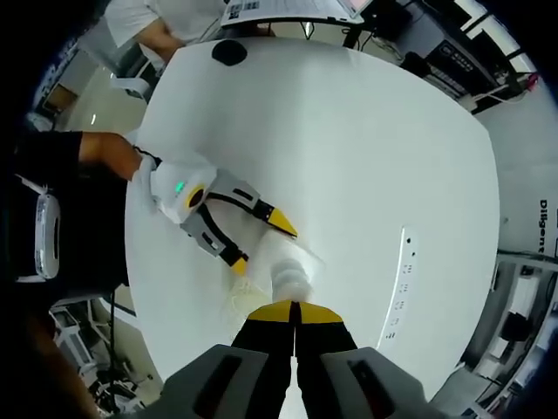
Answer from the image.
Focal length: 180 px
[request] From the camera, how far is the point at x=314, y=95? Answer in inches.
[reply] 11.0 in
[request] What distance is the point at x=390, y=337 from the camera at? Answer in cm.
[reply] 29.8 cm
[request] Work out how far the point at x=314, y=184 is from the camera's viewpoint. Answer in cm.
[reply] 28.1 cm
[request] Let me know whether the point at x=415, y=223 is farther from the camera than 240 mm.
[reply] yes
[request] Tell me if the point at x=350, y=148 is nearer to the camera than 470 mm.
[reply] yes
